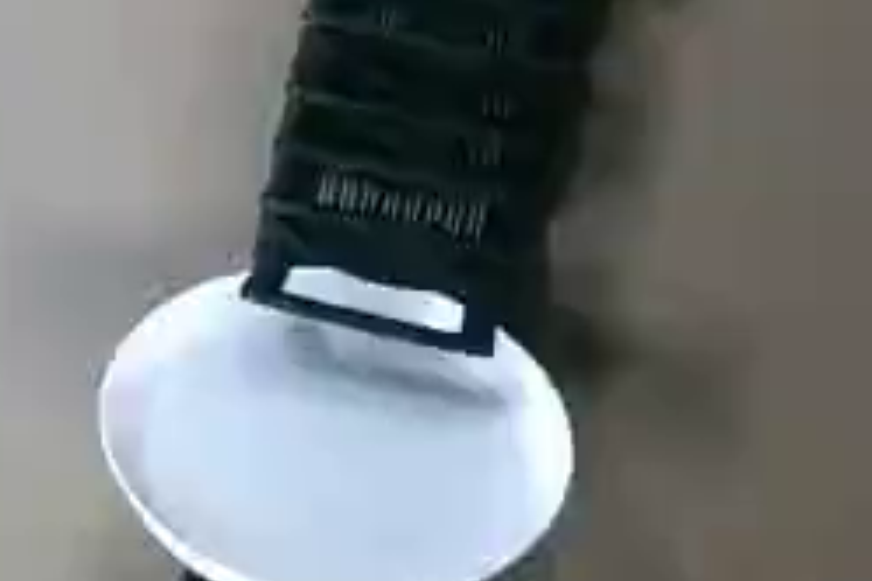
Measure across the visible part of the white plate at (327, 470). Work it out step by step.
Physical size ≈ 17.7 cm
Opposite edges: (99, 409), (557, 508)
Apparent size = √((557 − 99)² + (508 − 409)²) = 469 px
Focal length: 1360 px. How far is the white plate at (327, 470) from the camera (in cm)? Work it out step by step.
Depth = focal length × physical size / apparent size = 1360 × 17.7 / 469 = 51.3 cm
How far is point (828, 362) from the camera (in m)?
0.620
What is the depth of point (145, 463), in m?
0.503
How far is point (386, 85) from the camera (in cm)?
57.7
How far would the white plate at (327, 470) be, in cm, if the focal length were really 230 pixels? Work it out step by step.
Depth = focal length × physical size / apparent size = 230 × 17.7 / 469 = 8.7 cm
